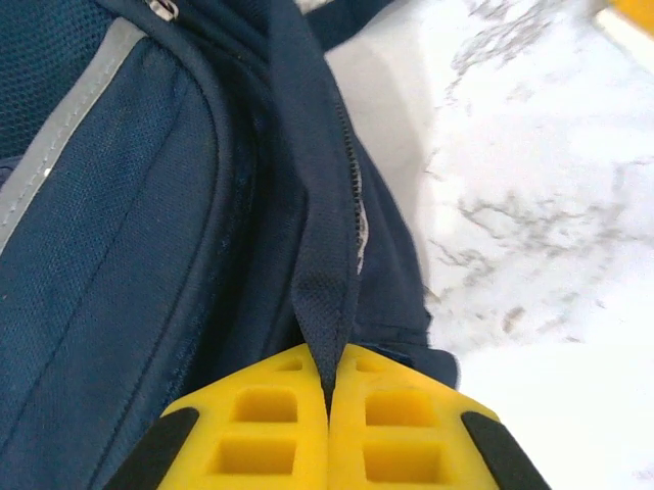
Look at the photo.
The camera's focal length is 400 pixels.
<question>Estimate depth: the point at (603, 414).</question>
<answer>19.6 cm</answer>
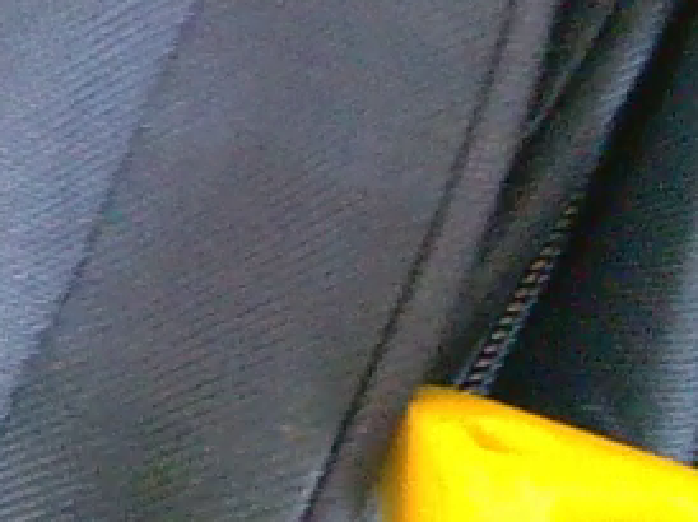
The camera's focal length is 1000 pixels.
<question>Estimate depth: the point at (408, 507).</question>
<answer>9.6 cm</answer>
